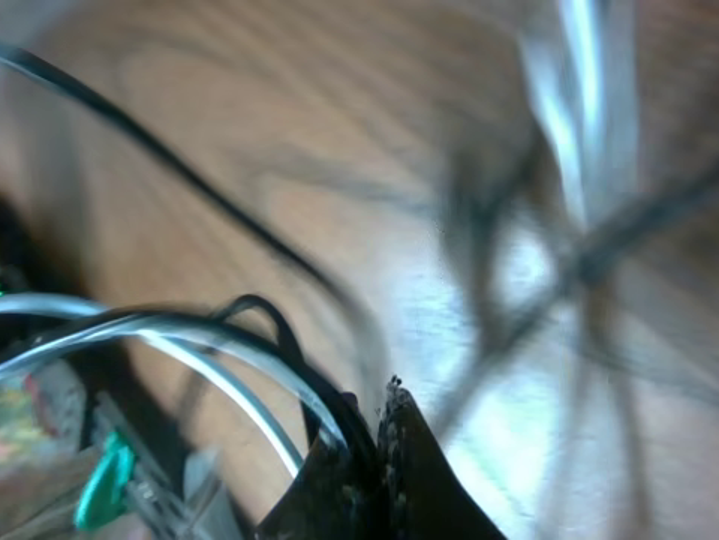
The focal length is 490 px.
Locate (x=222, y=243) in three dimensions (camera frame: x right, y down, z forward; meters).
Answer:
(-0.060, -0.012, 0.215)

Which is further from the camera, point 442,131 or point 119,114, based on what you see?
point 119,114

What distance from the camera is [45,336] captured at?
0.306 metres

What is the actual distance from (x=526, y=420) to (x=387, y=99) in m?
0.106

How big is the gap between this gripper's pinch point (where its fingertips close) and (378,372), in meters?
0.080

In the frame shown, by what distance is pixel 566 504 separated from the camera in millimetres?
141

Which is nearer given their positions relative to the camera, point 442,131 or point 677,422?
point 677,422

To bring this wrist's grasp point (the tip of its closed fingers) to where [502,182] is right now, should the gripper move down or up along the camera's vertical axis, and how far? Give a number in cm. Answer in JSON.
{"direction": "up", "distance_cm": 5.9}

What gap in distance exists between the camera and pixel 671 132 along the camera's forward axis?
0.355 ft

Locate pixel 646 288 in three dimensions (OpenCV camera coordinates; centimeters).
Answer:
(7.0, 0.5, 11.8)

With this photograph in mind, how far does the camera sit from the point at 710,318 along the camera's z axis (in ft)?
0.363

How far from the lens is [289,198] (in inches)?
7.25

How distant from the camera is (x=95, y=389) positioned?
282mm

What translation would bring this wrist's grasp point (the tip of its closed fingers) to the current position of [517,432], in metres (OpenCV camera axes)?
(0.047, 0.015, 0.051)

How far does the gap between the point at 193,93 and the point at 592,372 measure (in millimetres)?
185

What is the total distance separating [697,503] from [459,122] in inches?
4.58

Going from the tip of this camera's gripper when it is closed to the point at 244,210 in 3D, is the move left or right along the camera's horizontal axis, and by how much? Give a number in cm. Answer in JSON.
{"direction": "left", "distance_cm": 4.8}

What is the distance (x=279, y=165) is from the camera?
184mm

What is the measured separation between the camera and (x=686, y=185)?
0.109 m

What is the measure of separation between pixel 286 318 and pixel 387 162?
0.079m

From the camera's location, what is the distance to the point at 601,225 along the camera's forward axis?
0.397ft

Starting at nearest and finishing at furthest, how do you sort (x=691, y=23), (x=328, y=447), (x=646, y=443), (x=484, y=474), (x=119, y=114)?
(x=328, y=447) < (x=691, y=23) < (x=646, y=443) < (x=484, y=474) < (x=119, y=114)

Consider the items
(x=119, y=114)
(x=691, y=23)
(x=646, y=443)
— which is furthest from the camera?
(x=119, y=114)

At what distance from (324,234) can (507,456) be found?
0.095m

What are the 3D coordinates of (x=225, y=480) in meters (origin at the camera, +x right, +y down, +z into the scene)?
(-0.070, 0.111, 0.255)

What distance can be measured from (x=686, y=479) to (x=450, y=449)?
0.067 metres

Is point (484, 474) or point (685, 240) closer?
point (685, 240)
